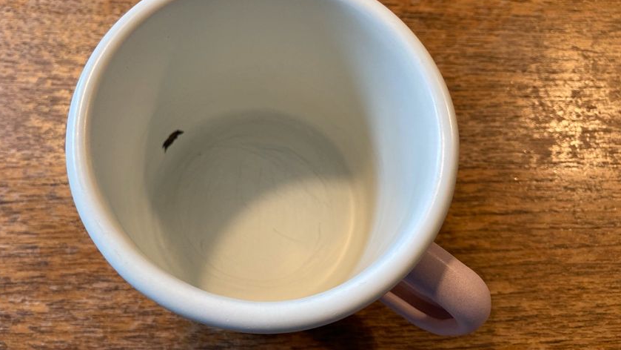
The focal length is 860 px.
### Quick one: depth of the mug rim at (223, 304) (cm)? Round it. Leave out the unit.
18

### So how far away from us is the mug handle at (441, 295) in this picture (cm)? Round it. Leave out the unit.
19

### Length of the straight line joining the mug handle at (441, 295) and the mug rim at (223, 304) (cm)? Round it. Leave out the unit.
5

